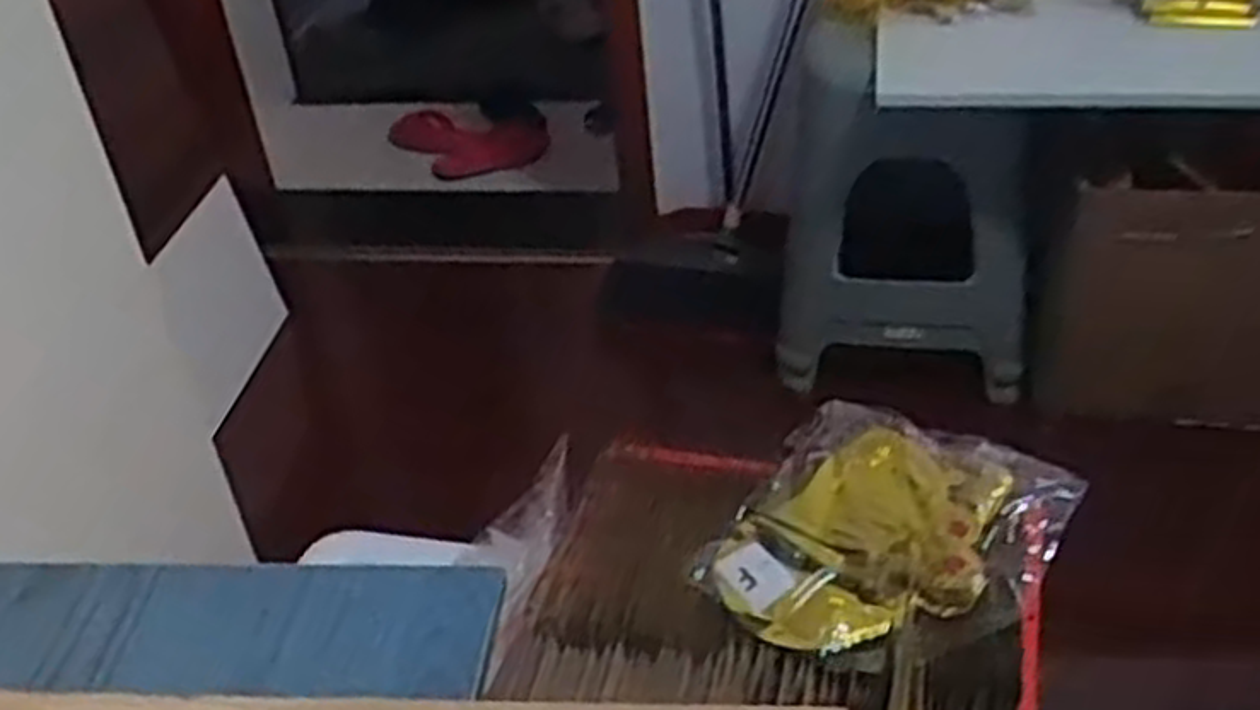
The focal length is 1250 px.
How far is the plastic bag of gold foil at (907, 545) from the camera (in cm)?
90.7
